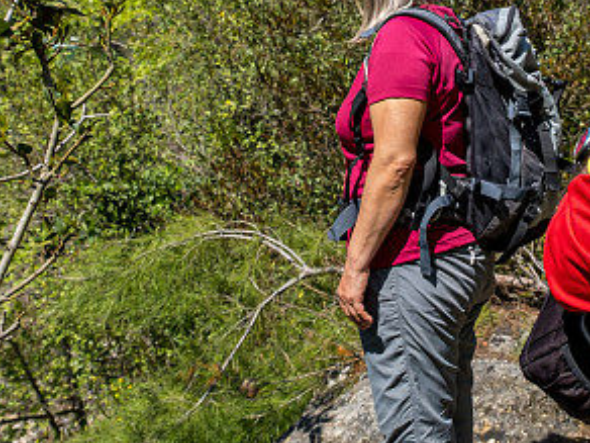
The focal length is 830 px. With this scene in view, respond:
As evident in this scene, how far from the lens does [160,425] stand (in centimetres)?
426

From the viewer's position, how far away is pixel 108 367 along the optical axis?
5706 millimetres

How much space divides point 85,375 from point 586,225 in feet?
16.5

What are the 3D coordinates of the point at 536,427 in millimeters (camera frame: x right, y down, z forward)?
(949, 795, 3264)

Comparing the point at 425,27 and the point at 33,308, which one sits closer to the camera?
the point at 425,27

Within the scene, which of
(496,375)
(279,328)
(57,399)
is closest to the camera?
(496,375)

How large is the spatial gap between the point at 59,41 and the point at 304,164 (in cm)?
315

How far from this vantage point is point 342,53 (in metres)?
4.83

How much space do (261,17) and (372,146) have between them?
3250 mm

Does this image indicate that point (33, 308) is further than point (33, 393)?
No

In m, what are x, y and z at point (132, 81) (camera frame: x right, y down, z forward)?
(-1.16, -1.03, 6.15)

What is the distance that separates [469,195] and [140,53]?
470 cm

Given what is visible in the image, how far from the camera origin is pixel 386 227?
2.02 m

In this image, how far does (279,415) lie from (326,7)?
2263mm

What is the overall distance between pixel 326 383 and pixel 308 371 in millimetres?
120

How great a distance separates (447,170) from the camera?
207cm

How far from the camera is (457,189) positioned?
204cm

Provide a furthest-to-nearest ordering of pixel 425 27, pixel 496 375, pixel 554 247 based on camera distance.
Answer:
pixel 496 375 > pixel 425 27 > pixel 554 247

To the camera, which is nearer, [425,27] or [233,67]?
[425,27]

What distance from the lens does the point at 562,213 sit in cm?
120

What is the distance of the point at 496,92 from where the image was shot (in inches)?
83.1

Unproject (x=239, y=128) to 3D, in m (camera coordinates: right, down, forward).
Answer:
(-0.35, -0.62, 5.46)

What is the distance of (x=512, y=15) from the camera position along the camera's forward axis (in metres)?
2.14
